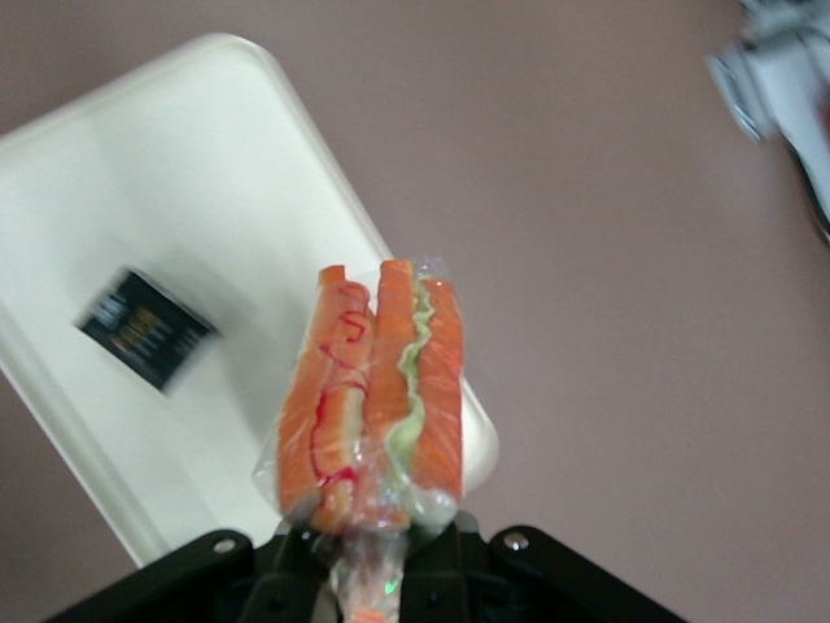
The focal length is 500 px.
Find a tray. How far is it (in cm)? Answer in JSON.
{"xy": [182, 182], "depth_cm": 36.2}
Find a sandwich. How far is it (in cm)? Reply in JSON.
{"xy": [376, 390], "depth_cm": 11.9}
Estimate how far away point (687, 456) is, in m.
0.43
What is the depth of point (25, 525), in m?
0.35
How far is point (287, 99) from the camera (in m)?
0.37
